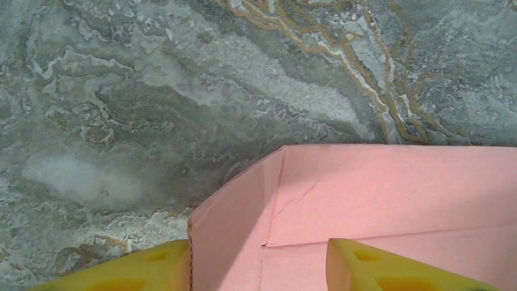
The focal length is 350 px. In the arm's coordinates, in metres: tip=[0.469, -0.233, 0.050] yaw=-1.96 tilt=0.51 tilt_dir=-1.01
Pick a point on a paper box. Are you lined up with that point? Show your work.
Paper box: pixel (446, 207)
Where the gripper would land: (238, 232)
Error right in the picture ≈ 0.090 m
Error up in the picture ≈ 0.000 m
Picture right, in the arm's axes = (cos(yaw), sin(yaw)) = (cos(-1.96), sin(-1.96)) = (-0.379, -0.925)
Picture up, in the arm's axes = (-sin(yaw), cos(yaw)) = (0.925, -0.379)
Move = error right × picture right + error up × picture up = 0.090 × (-0.379, -0.925) + 0.000 × (0.925, -0.379) = (-0.034, -0.083) m
Goal = tip + move = (0.469, -0.233) + (-0.034, -0.083) = (0.435, -0.316) m
Distance to move = √((-0.034)² + (-0.083)²) = 0.090 m
Lined up (within 0.02 m)? 0.090 ≥ 0.02, so no
